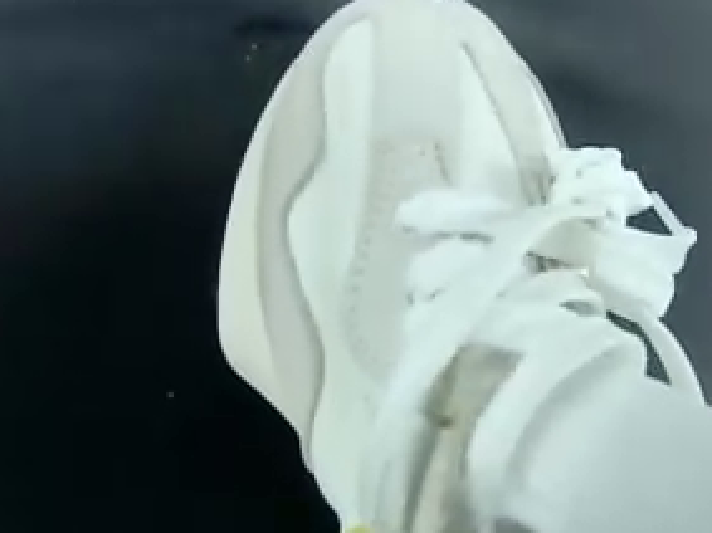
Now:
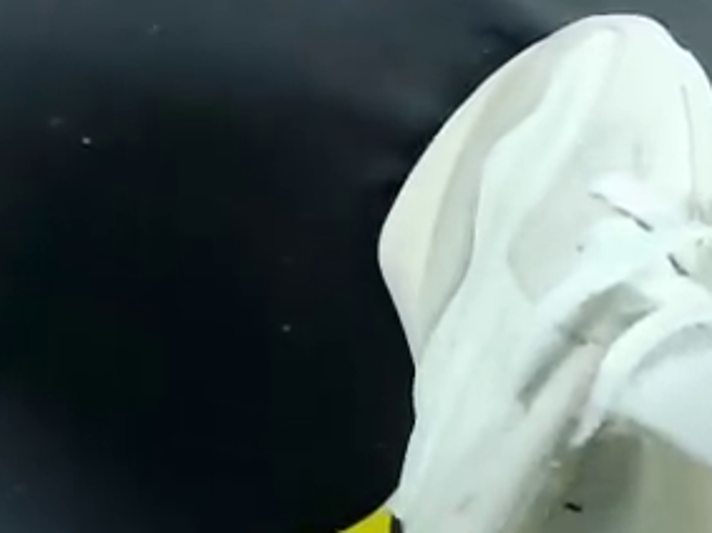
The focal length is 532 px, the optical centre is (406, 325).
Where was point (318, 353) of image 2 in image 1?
[223, 418]
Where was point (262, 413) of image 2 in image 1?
[196, 493]
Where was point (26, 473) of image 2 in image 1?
out of view
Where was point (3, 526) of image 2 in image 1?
out of view
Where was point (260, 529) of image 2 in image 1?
out of view
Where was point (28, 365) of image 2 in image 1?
out of view
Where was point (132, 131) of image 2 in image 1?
out of view
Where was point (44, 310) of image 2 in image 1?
out of view
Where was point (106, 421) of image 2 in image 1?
out of view
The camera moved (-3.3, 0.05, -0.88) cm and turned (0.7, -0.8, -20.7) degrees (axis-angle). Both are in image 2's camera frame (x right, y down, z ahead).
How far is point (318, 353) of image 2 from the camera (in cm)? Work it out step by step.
Match in image 1: (223, 418)
Lens distortion: too large to triangulate
Depth by eye ≈ 16.1 cm
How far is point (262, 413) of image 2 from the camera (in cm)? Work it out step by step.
Match in image 1: (196, 493)
Lens distortion: too large to triangulate
Depth by eye ≈ 15.8 cm
